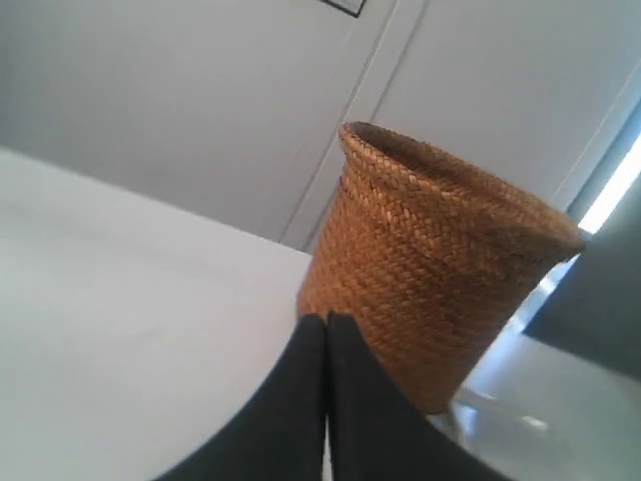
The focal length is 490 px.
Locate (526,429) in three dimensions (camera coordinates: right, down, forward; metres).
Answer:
(0.256, 0.261, 0.615)

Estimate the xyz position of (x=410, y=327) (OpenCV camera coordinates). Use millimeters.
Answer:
(83, 99, 450)

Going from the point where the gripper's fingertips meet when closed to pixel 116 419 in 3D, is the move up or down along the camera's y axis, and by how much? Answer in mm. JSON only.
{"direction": "down", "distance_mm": 107}

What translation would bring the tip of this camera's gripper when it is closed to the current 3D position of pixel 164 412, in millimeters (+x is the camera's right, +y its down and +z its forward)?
(-116, 113, 251)

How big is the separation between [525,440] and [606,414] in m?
0.304

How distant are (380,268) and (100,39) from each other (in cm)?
74.6

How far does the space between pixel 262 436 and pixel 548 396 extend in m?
0.796

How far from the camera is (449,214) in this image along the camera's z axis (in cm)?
39.2

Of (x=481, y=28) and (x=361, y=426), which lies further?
(x=481, y=28)

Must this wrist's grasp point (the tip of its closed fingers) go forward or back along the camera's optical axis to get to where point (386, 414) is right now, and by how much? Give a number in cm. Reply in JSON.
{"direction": "back", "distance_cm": 4.4}

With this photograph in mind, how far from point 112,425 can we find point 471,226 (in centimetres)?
29.7

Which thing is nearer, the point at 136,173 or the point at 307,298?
the point at 307,298

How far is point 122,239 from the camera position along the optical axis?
1.886ft

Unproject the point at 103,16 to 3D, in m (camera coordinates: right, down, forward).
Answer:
(-0.386, -0.362, 0.895)

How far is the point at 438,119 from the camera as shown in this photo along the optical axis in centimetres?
108.9

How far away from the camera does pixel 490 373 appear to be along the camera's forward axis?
711 mm

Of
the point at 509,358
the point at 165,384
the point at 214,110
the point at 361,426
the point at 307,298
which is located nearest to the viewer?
the point at 361,426

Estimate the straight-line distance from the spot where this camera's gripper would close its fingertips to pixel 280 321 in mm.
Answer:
463

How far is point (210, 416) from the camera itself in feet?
1.277

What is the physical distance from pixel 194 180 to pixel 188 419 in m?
0.728

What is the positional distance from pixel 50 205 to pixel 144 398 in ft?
1.002

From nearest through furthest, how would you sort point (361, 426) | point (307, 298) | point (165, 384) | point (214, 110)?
point (361, 426) < point (165, 384) < point (307, 298) < point (214, 110)

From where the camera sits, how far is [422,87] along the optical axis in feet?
3.448

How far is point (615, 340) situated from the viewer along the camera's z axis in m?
1.363

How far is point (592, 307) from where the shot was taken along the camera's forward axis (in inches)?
51.69

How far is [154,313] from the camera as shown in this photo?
1.554ft
